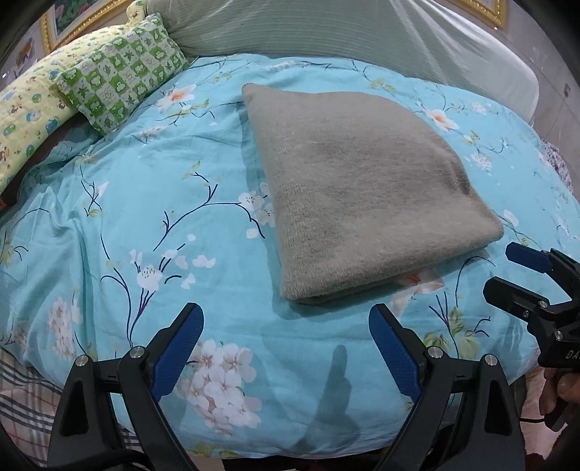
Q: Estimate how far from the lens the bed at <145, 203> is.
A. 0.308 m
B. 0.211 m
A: B
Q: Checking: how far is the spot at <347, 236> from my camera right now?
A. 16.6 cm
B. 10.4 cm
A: A
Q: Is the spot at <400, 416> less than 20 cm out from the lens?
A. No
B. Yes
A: B
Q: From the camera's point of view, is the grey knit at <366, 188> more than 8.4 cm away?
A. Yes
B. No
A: A
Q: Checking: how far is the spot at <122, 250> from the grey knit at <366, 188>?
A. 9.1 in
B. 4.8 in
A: A
